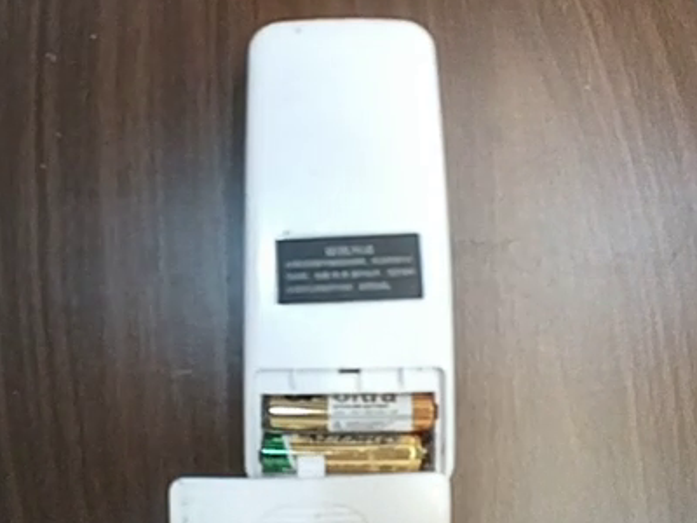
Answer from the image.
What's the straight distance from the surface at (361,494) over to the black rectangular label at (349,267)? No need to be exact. 3 in.
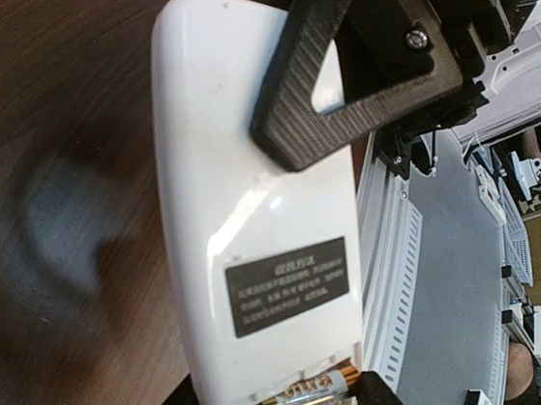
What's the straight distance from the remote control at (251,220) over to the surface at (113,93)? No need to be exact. 8 in.
